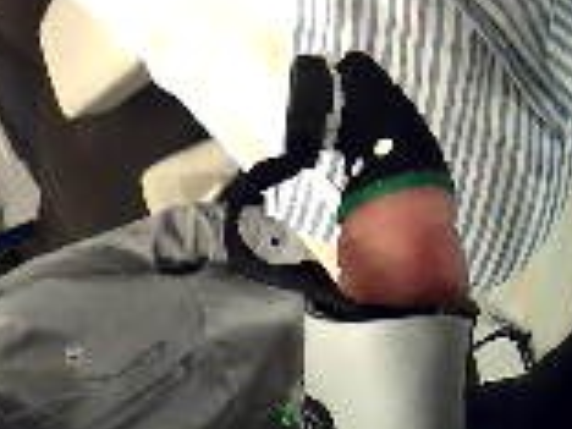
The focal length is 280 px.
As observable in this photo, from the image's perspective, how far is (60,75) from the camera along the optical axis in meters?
0.73

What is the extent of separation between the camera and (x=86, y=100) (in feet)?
2.42

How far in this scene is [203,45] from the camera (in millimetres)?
200

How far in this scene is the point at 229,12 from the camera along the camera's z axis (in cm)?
18.0

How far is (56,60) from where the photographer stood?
699 millimetres

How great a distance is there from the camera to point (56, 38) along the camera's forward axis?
0.65 m

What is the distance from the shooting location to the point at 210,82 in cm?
21.6
